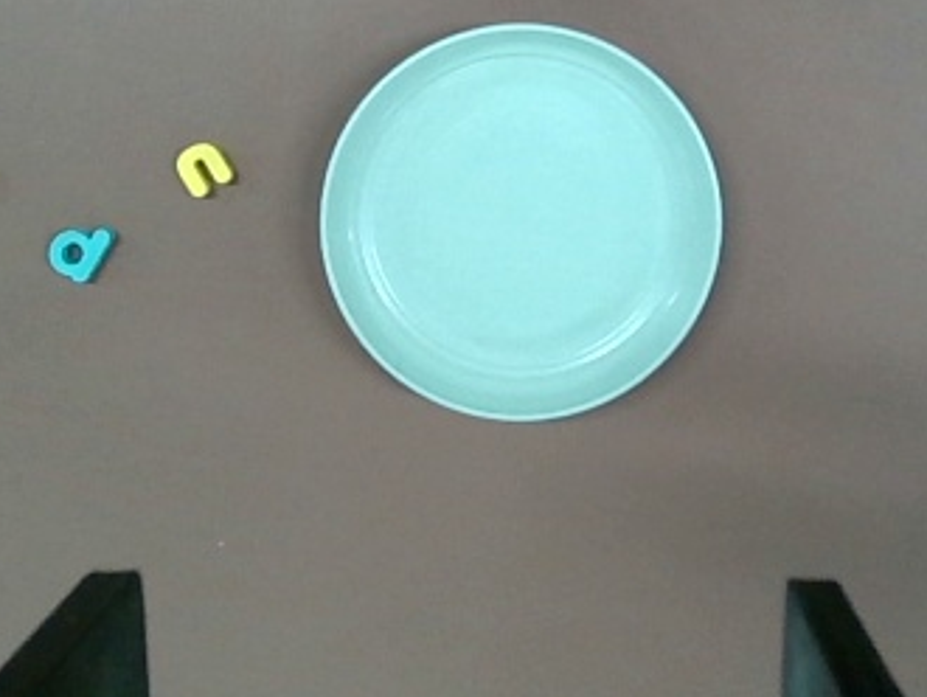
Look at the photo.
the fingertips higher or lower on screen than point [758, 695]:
higher
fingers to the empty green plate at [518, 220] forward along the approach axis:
40 centimeters
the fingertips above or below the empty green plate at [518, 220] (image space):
below
